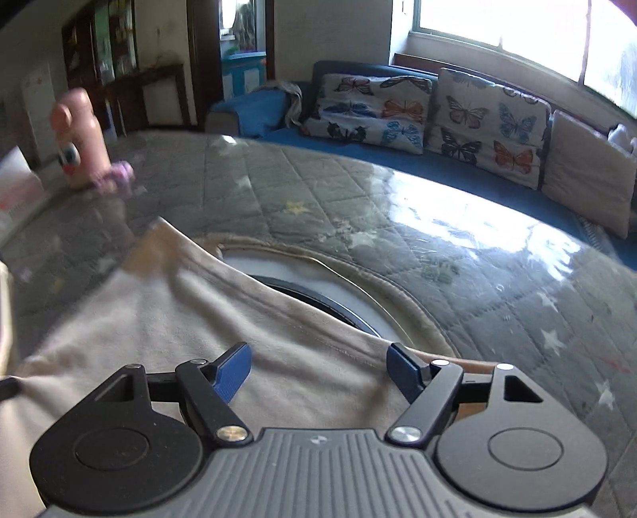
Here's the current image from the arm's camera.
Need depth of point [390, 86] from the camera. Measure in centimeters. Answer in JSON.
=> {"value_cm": 124.4}
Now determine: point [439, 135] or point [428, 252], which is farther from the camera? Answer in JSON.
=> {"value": "point [439, 135]"}
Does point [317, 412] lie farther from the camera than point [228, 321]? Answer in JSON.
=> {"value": false}
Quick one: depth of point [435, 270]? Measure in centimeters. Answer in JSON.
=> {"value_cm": 21.8}
